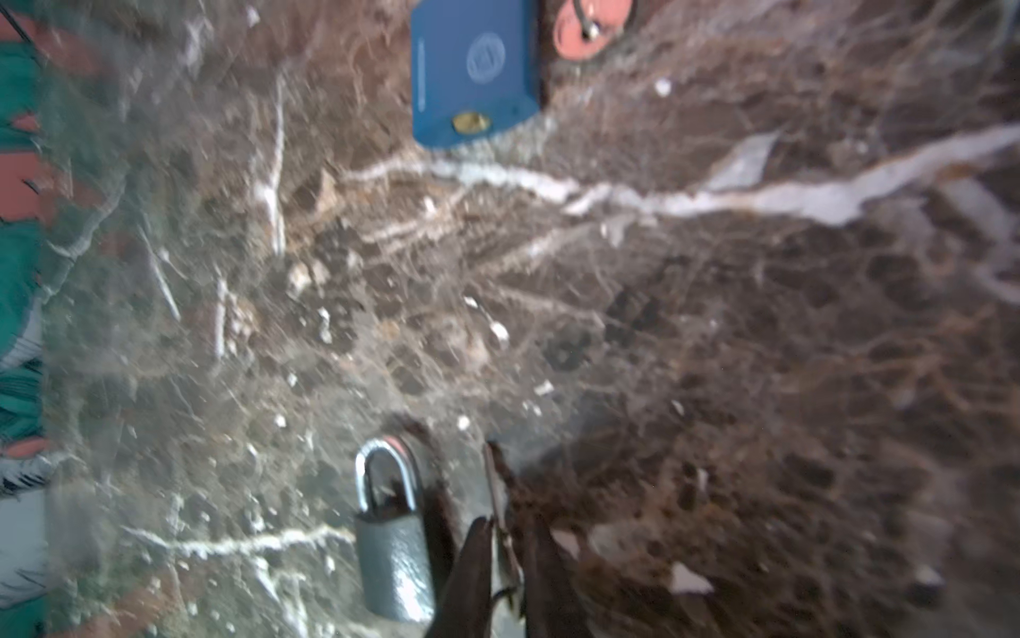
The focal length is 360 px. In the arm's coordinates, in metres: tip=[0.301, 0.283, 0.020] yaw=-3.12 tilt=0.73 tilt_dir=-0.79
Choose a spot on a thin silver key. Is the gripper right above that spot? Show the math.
Thin silver key: pixel (500, 497)
Spot straight below the gripper: (512, 526)
Gap right in the image ≈ -0.004 m
Gap up in the image ≈ 0.006 m
Image right, in the arm's axes = (cos(yaw), sin(yaw)) = (cos(-3.12), sin(-3.12)) = (-1.000, -0.022)
Image up, in the arm's axes = (-sin(yaw), cos(yaw)) = (0.022, -1.000)
Move = gap right × image right + gap up × image up = -0.004 × (-1.000, -0.022) + 0.006 × (0.022, -1.000) = (0.004, -0.006) m
Target = tip + move = (0.301, 0.283) + (0.004, -0.006) = (0.305, 0.277) m
Distance to move = √(0.004² + (-0.006)²) = 0.007 m
Lined up (within 0.02 m)? 0.007 < 0.02, so yes
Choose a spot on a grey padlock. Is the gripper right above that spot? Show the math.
Grey padlock: pixel (394, 564)
Spot straight below the gripper: (512, 526)
Gap right in the image ≈ -0.034 m
Gap up in the image ≈ -0.014 m
Image right, in the arm's axes = (cos(yaw), sin(yaw)) = (cos(-3.12), sin(-3.12)) = (-1.000, -0.022)
Image up, in the arm's axes = (-sin(yaw), cos(yaw)) = (0.022, -1.000)
Move = gap right × image right + gap up × image up = -0.034 × (-1.000, -0.022) + (-0.014) × (0.022, -1.000) = (0.034, 0.015) m
Target = tip + move = (0.301, 0.283) + (0.034, 0.015) = (0.335, 0.298) m
Distance to move = √(0.034² + 0.015²) = 0.037 m
Lined up (within 0.02 m)? 0.037 ≥ 0.02, so no
